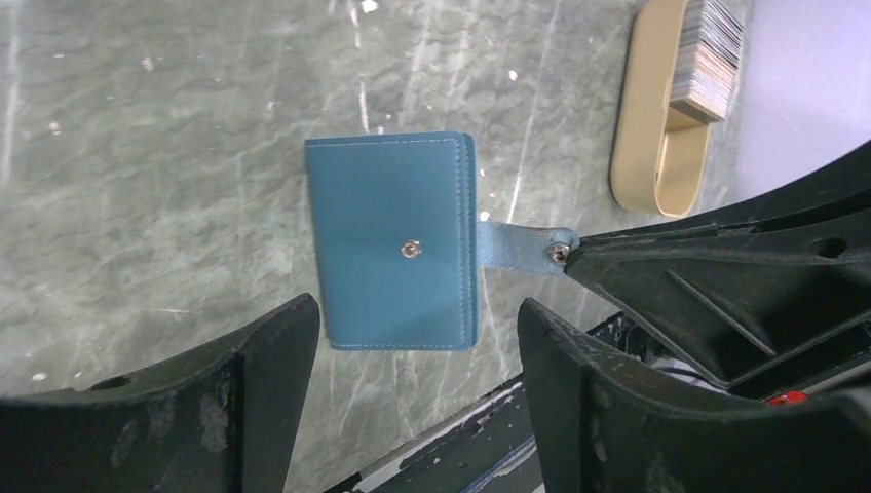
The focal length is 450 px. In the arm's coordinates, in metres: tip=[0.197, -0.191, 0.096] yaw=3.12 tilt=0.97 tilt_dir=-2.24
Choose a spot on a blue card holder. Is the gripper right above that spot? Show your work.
Blue card holder: pixel (404, 241)
Going straight down, the gripper lands at: (299, 260)
Gap right in the picture: about 0.030 m
Gap up in the picture: about 0.012 m
Picture right, in the arm's axes = (cos(yaw), sin(yaw)) = (cos(3.12), sin(3.12)) = (-1.000, 0.022)
Picture up, in the arm's axes = (-sin(yaw), cos(yaw)) = (-0.022, -1.000)
Move = gap right * picture right + gap up * picture up = 0.030 * (-1.000, 0.022) + 0.012 * (-0.022, -1.000) = (-0.030, -0.011) m
Target = tip + move = (0.197, -0.191) + (-0.030, -0.011) = (0.167, -0.202) m
Distance to move = sqrt((-0.030)^2 + (-0.011)^2) = 0.032 m
Lined up (within 0.02 m)? 0.032 >= 0.02, so no
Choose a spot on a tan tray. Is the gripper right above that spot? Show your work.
Tan tray: pixel (660, 143)
Going straight down, the gripper lands at: (299, 260)
Gap right in the picture: about 0.282 m
Gap up in the picture: about 0.067 m
Picture right, in the arm's axes = (cos(yaw), sin(yaw)) = (cos(3.12), sin(3.12)) = (-1.000, 0.022)
Picture up, in the arm's axes = (-sin(yaw), cos(yaw)) = (-0.022, -1.000)
Move = gap right * picture right + gap up * picture up = 0.282 * (-1.000, 0.022) + 0.067 * (-0.022, -1.000) = (-0.283, -0.061) m
Target = tip + move = (0.197, -0.191) + (-0.283, -0.061) = (-0.086, -0.252) m
Distance to move = sqrt((-0.283)^2 + (-0.061)^2) = 0.289 m
Lined up (within 0.02 m)? 0.289 >= 0.02, so no
